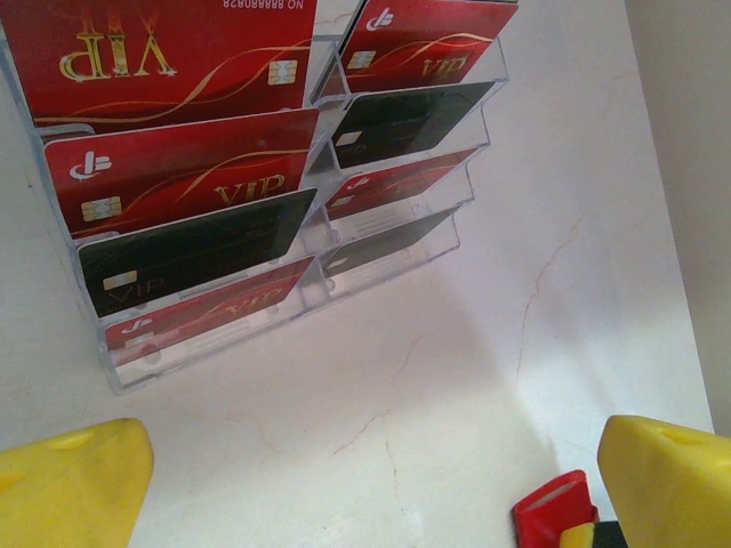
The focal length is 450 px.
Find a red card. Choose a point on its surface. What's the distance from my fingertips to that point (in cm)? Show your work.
Where the fingertips would meet: at (373, 440), depth ≈ 9.4 cm
Red card: at (128, 182), depth ≈ 13.5 cm
Ahead = object depth - fingertip depth = 13.5 - 9.4 = 4.1 cm
Right of the fingertips ≈ -7.4 cm
Down from the fingertips ≈ -6.3 cm
Distance = sqrt(ahead^2 + right^2 + down^2) = sqrt(4.1^2 + (-7.4)^2 + (-6.3)^2) = 10.5 cm
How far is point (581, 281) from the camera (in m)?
0.399
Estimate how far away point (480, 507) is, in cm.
29.8
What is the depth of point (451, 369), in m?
0.300
